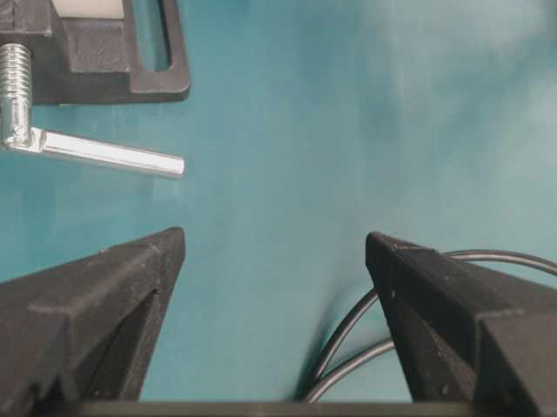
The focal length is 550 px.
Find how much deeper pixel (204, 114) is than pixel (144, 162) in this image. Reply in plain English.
5.2cm.
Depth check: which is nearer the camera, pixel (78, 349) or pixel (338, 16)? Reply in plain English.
Pixel (78, 349) is in front.
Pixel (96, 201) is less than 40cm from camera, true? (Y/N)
Y.
